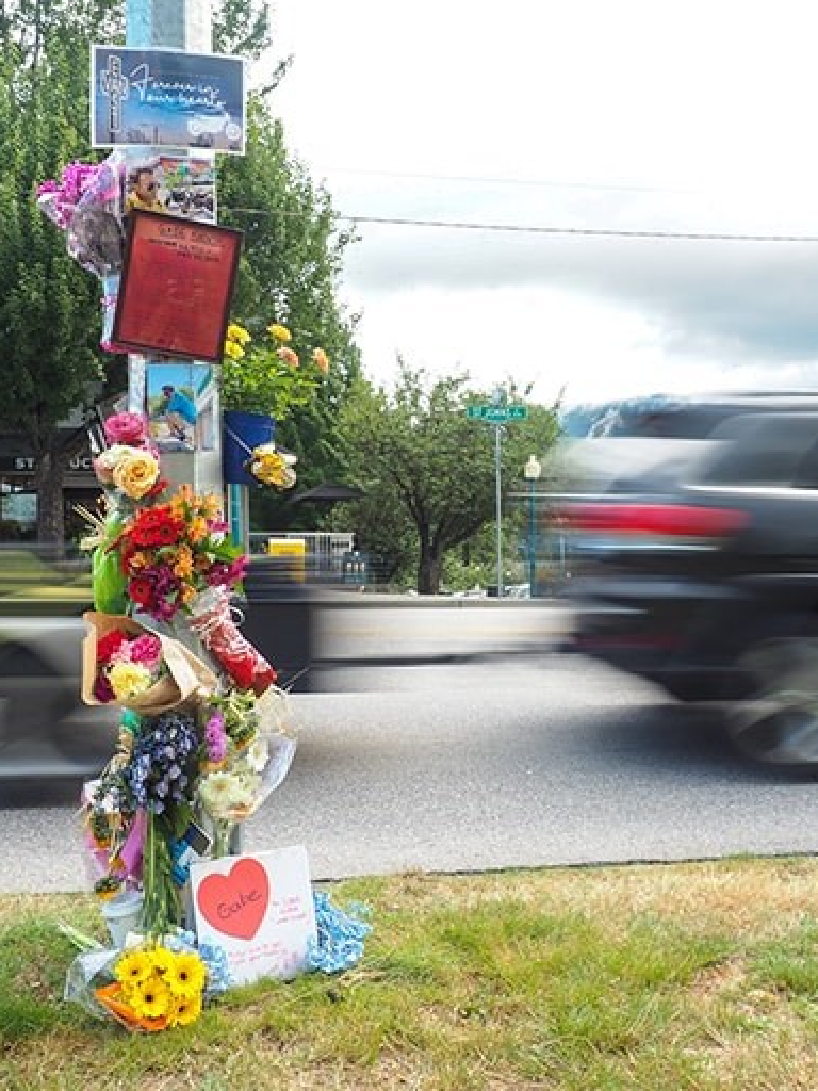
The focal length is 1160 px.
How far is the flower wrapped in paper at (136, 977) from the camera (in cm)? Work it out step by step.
Endpoints: (65, 983), (209, 983)
True size: about 34.9 cm
Apparent size = 209 - 65 = 144 px
Depth = focal length * true size / apparent size = 1160 * 34.9 / 144 = 281.1 cm
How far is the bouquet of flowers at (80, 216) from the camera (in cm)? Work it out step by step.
Endpoints: (104, 158), (104, 278)
True size: about 34.1 cm
Apparent size = 278 - 158 = 120 px
Depth = focal length * true size / apparent size = 1160 * 34.1 / 120 = 329.6 cm
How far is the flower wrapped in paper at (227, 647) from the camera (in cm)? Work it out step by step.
Endpoints: (199, 594), (261, 696)
True size: about 31.7 cm
Apparent size = sqrt((261 - 199)^2 + (696 - 594)^2) = 119 px
Depth = focal length * true size / apparent size = 1160 * 31.7 / 119 = 309.0 cm
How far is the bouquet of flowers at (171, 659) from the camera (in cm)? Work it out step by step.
Endpoints: (81, 656), (217, 680)
True size: about 34.3 cm
Apparent size = sqrt((217 - 81)^2 + (680 - 656)^2) = 138 px
Depth = focal length * true size / apparent size = 1160 * 34.3 / 138 = 288.3 cm
